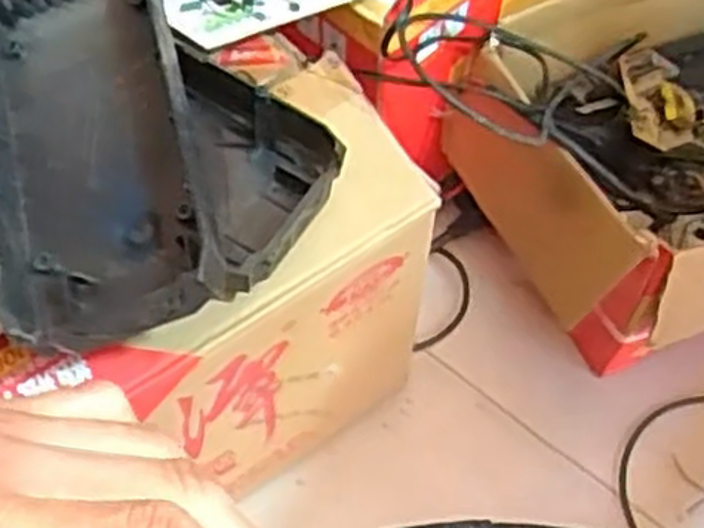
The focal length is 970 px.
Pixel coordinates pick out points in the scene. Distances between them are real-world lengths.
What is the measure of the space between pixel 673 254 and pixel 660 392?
204 mm

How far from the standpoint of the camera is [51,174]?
51.0cm

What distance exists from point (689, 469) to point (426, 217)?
1.200 ft

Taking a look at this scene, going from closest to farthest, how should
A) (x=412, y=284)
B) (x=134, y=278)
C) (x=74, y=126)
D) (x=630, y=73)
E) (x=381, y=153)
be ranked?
1. (x=134, y=278)
2. (x=74, y=126)
3. (x=381, y=153)
4. (x=412, y=284)
5. (x=630, y=73)

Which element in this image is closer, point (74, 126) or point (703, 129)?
point (74, 126)

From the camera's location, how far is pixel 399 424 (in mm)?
814

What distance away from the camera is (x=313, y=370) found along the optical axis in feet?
2.161

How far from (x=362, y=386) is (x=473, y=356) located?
14.6 centimetres

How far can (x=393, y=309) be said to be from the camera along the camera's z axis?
26.72 inches

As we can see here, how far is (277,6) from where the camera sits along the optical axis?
627mm

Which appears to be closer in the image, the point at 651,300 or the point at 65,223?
the point at 65,223

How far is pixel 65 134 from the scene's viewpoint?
1.690 ft

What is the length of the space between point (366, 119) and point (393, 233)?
2.94 inches

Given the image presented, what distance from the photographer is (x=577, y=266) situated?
0.738m

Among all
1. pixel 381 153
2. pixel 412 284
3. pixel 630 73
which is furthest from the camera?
pixel 630 73

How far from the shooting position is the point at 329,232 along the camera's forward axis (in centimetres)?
56.7

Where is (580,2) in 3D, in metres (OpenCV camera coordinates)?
(0.193, -0.221, 0.823)

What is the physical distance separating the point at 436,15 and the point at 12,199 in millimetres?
358

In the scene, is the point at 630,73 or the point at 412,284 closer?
the point at 412,284

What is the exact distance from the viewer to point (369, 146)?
1.934 feet

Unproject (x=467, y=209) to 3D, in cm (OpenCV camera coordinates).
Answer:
(10.8, -5.1, 90.9)

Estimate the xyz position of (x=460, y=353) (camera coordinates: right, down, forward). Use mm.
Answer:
(95, 79, 862)

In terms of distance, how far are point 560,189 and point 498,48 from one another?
12.9 cm
